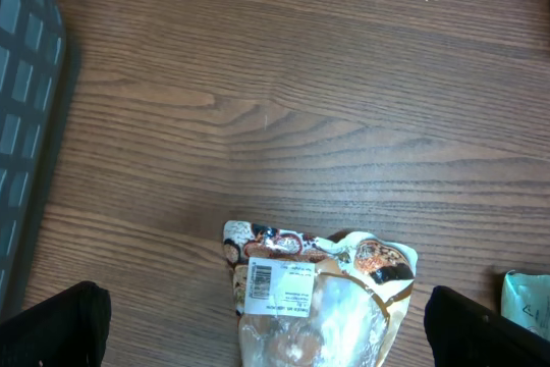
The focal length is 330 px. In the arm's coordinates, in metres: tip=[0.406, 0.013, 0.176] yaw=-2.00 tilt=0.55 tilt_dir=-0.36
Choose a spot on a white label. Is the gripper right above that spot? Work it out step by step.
White label: pixel (280, 279)
Going straight down, the gripper lands at: (270, 248)
Error right in the picture ≈ 0.008 m
Error up in the picture ≈ -0.022 m
Picture right, in the arm's axes = (cos(yaw), sin(yaw)) = (cos(-2.00), sin(-2.00)) = (-0.416, -0.909)
Picture up, in the arm's axes = (-sin(yaw), cos(yaw)) = (0.909, -0.416)
Move = error right × picture right + error up × picture up = 0.008 × (-0.416, -0.909) + (-0.022) × (0.909, -0.416) = (-0.023, 0.002) m
Goal = tip + move = (0.406, 0.013) + (-0.023, 0.002) = (0.383, 0.015) m
Distance to move = √((-0.023)² + 0.002²) = 0.023 m
Lined up (within 0.02 m)? 0.023 ≥ 0.02, so no
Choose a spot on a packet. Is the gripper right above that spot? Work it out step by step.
Packet: pixel (321, 290)
Going straight down, the gripper lands at: (270, 248)
Error right in the picture ≈ 0.038 m
Error up in the picture ≈ -0.030 m
Picture right, in the arm's axes = (cos(yaw), sin(yaw)) = (cos(-2.00), sin(-2.00)) = (-0.416, -0.909)
Picture up, in the arm's axes = (-sin(yaw), cos(yaw)) = (0.909, -0.416)
Move = error right × picture right + error up × picture up = 0.038 × (-0.416, -0.909) + (-0.030) × (0.909, -0.416) = (-0.043, -0.022) m
Goal = tip + move = (0.406, 0.013) + (-0.043, -0.022) = (0.363, -0.009) m
Distance to move = √((-0.043)² + (-0.022)²) = 0.048 m
Lined up (within 0.02 m)? 0.048 ≥ 0.02, so no
